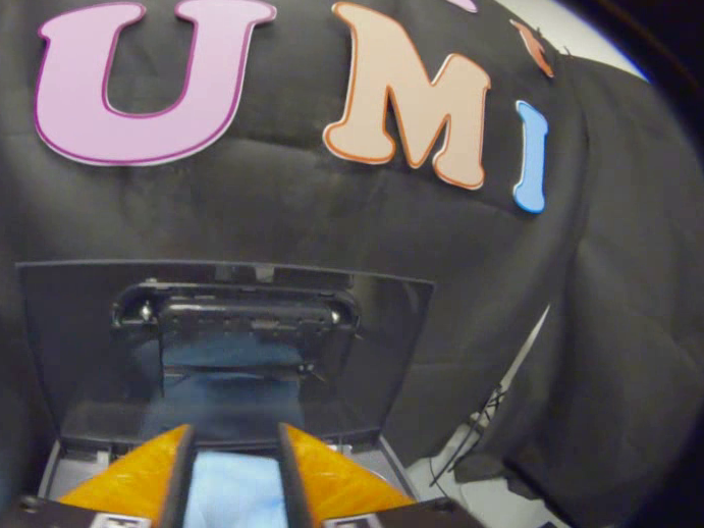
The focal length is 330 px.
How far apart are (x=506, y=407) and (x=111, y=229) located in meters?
1.097

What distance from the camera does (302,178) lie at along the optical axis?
1.328 ft

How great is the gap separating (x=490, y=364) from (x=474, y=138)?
587mm

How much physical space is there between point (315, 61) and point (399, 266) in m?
0.356

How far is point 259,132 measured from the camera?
1.186 feet

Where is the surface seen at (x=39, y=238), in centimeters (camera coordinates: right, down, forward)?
(-38.7, -5.7, 28.7)

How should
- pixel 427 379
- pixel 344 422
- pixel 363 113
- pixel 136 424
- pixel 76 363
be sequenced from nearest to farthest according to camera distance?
1. pixel 76 363
2. pixel 136 424
3. pixel 344 422
4. pixel 363 113
5. pixel 427 379

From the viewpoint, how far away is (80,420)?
19.8 centimetres

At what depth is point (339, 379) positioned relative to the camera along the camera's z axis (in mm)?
302

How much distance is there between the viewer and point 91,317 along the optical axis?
0.187 meters

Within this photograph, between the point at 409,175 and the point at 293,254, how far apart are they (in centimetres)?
21.1

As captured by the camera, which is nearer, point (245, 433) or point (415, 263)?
point (245, 433)

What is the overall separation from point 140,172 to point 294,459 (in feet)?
1.242

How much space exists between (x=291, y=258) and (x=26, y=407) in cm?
37.8

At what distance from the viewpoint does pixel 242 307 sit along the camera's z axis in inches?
9.26

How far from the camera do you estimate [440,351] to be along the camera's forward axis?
0.643 m

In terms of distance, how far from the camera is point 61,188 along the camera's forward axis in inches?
11.18

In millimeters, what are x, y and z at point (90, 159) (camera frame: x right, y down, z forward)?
(-291, -159, 289)

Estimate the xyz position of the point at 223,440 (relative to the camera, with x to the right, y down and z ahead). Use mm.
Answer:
(-117, 203, 270)

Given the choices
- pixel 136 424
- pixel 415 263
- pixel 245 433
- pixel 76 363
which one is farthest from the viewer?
pixel 415 263

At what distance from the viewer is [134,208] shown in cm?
33.5

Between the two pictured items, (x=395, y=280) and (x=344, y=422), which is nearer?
(x=395, y=280)

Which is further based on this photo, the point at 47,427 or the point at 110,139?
the point at 110,139
